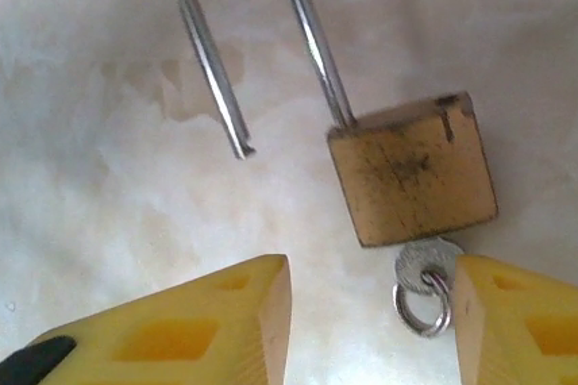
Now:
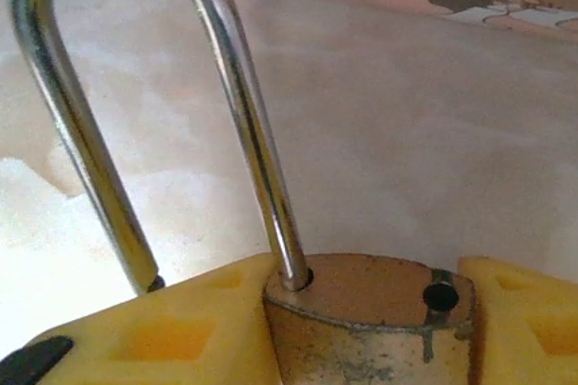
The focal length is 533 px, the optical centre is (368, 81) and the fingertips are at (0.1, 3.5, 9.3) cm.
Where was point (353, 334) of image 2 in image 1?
[395, 131]
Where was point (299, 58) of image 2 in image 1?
out of view
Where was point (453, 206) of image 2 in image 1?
[498, 79]
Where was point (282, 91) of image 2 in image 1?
[367, 25]
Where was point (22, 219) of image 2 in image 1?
[209, 154]
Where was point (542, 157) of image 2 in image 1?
[563, 25]
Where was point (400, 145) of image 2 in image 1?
[452, 42]
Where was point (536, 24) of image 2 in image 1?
out of view
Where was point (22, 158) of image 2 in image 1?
[207, 113]
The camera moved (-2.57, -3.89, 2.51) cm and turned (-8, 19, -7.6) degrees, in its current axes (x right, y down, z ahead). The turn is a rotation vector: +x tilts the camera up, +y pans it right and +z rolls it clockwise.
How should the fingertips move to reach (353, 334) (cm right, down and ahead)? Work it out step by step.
In image 1: (395, 131)
Lens distortion: small
Without the rotation = (395, 131) rotated by (8, -19, 7.6) degrees = (212, 48)
Parallax in y = 48 − 334 = -286 px
Pixels from centre = 48 − 81 = -33 px
Depth = (focal length × move down − pixels from centre × move ahead) ÷ parallax = (533 × (-3.89) − (-33) × 2.51) ÷ (-286) = (-2073.37 − (-82.83)) ÷ (-286) = -1990.54 ÷ (-286) = 7.0 cm
Right of the camera = (x − centre x) × depth ÷ focal length = (353 − 368) × 7.0 ÷ 533 = -0.2 cm
Down from the camera = (y − centre y) × depth ÷ focal length = (334 − 81) × 7.0 ÷ 533 = 3.3 cm
From the fingertips = (right, down, depth) − fingertips = (-0.2, 3.3, 7.0) − (0.1, 3.5, 9.3) = (-0.3, -0.2, -2.3) cm
Would closing now pinch that exact spot? maybe
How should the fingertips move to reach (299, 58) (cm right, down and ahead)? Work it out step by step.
In image 1: out of view, so can't triangulate
Estimated depth ≈ 10.5 cm
Right of the camera = (x − centre x) × depth ÷ focal length = (299 − 368) × 10.5 ÷ 533 = -1.4 cm
Down from the camera = (y − centre y) × depth ÷ focal length = (58 − 81) × 10.5 ÷ 533 = -0.5 cm
From the fingertips = (right, down, depth) − fingertips = (-1.4, -0.5, 10.5) − (0.1, 3.5, 9.3) = (-1.5, -4.0, 1.2) cm
Would closing now pinch that exact spot? no
